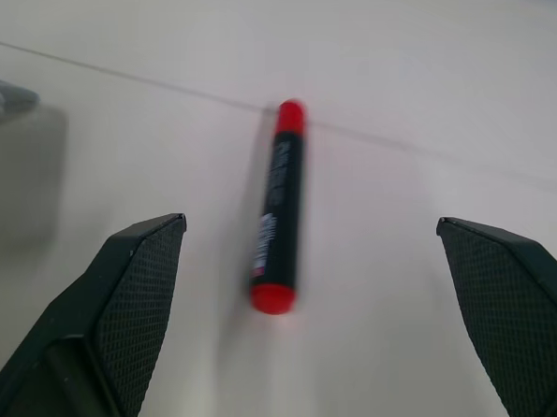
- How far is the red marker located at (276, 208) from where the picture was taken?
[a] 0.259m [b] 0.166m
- b
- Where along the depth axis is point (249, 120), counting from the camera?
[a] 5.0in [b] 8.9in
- b
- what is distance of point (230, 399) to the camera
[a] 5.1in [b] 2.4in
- a
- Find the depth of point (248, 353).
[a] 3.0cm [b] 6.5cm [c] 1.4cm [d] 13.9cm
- d
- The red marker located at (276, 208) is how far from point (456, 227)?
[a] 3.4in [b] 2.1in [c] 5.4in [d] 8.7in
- a
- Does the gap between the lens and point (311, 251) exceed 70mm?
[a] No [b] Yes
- b
